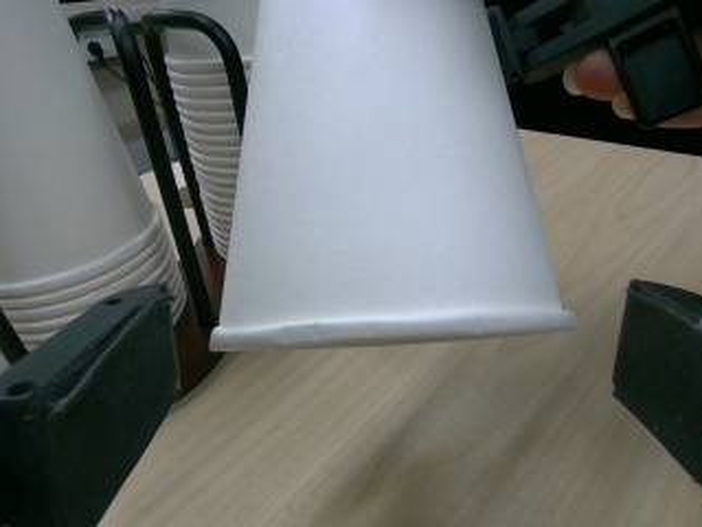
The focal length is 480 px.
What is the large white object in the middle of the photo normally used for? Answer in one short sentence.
It is normally used for holding drinks.
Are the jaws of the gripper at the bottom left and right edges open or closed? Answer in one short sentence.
The gripper's jaws are open.
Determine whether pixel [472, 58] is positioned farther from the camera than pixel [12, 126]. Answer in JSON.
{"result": false}
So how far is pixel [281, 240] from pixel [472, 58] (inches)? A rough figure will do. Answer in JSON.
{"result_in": 2}
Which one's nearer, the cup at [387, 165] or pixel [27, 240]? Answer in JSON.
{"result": "cup at [387, 165]"}
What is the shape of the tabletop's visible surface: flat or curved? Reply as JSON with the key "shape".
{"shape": "flat"}
